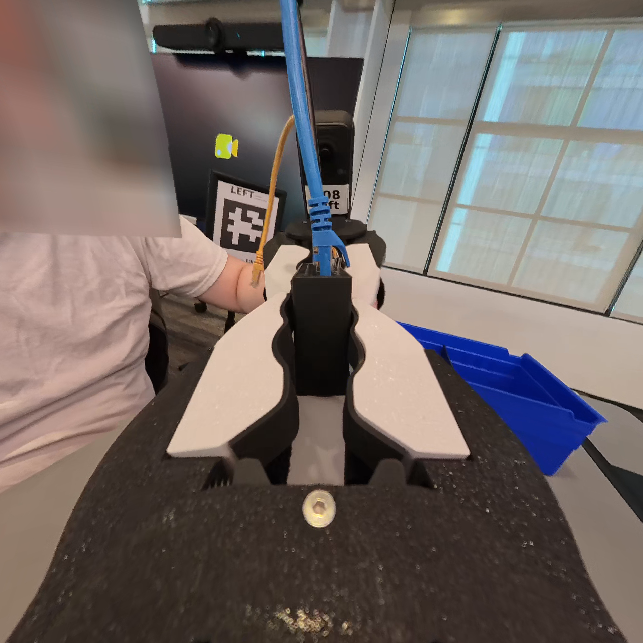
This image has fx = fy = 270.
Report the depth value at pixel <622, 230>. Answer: Pixel <622, 230> sits about 2.207 m away.
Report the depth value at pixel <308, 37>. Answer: Pixel <308, 37> sits about 2.636 m away.
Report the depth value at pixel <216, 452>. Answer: Pixel <216, 452> sits about 0.061 m away.
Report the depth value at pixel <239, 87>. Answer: Pixel <239, 87> sits about 1.626 m away.
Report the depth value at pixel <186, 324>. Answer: Pixel <186, 324> sits about 2.372 m away.
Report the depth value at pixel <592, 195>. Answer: Pixel <592, 195> sits about 2.226 m away.
